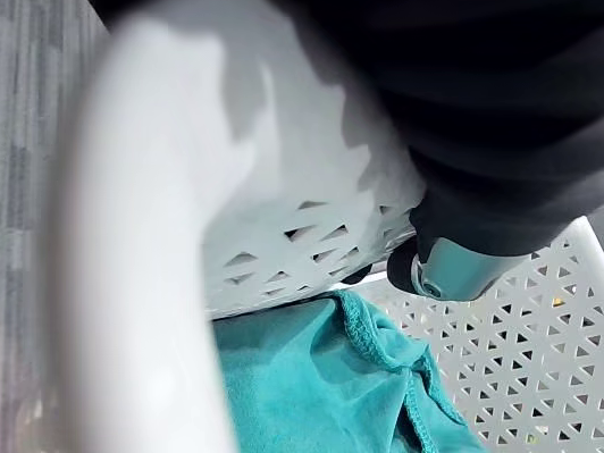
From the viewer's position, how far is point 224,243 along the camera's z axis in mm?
63

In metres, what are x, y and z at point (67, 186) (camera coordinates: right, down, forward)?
(-0.031, -0.005, 0.048)

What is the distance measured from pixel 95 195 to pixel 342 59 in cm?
4.1

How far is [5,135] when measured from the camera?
2.124 feet

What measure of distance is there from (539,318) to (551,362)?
0.075 feet

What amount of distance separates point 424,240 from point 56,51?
3.302 ft

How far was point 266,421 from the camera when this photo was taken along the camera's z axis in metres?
0.09

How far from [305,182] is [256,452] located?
0.07 meters

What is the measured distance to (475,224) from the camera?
0.07 metres

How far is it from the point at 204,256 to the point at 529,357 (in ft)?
0.64

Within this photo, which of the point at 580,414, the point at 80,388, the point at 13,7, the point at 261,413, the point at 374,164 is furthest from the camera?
the point at 13,7

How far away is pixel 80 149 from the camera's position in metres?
0.05

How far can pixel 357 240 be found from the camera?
86 mm

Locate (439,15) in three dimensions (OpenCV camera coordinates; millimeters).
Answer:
(19, -29, 46)

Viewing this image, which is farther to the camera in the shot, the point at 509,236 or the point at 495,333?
the point at 495,333

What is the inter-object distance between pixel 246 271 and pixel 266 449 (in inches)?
1.78

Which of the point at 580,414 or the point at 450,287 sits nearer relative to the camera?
the point at 450,287

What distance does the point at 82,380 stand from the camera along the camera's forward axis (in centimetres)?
4.4

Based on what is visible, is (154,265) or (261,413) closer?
(154,265)

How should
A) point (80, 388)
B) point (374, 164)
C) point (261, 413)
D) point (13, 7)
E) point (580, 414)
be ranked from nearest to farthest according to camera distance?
point (80, 388), point (374, 164), point (261, 413), point (580, 414), point (13, 7)

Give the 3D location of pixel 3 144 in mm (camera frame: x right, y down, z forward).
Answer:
(-529, -145, 640)

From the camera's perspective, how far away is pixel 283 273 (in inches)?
3.38

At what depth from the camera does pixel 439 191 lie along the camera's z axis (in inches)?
2.66
